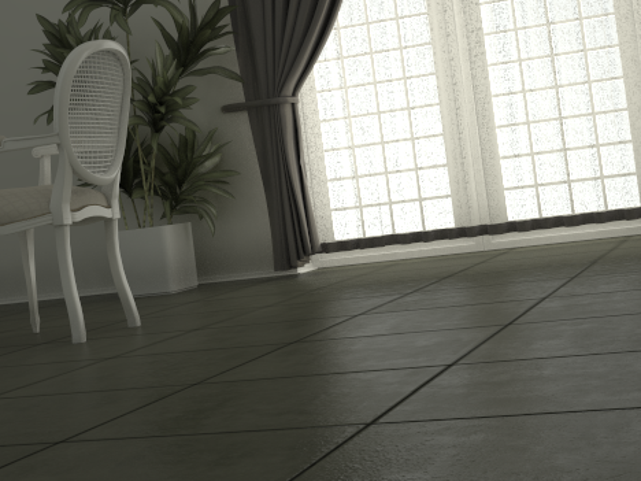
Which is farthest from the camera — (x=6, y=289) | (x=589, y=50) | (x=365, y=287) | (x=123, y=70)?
(x=6, y=289)

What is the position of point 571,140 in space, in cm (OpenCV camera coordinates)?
(127, -50, 606)

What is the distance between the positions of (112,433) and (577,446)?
97 cm

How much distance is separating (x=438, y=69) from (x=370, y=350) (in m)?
3.43

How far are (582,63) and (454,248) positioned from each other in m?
1.27

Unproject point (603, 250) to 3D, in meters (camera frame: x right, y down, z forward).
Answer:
(1.29, 0.04, 5.52)

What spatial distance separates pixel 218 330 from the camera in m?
4.05

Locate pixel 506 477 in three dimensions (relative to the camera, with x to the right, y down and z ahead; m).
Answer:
(0.24, 0.31, 1.61)

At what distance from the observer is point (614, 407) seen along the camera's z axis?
1.97 meters

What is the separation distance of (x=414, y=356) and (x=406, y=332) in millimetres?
500

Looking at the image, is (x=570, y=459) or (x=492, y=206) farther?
(x=492, y=206)

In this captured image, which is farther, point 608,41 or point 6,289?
point 6,289

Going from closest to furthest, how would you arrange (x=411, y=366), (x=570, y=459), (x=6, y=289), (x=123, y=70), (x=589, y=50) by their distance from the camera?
(x=570, y=459)
(x=411, y=366)
(x=123, y=70)
(x=589, y=50)
(x=6, y=289)

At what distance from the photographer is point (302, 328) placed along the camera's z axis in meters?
3.80

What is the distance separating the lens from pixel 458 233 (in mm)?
6318

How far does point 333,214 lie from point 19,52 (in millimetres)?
2214

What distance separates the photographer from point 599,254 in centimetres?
530

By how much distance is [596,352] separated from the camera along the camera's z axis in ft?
8.38

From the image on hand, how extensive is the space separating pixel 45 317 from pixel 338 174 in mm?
1722

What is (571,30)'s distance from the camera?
605 cm

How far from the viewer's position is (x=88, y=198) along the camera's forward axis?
4433mm

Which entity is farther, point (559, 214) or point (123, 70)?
point (559, 214)

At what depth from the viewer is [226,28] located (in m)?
6.72
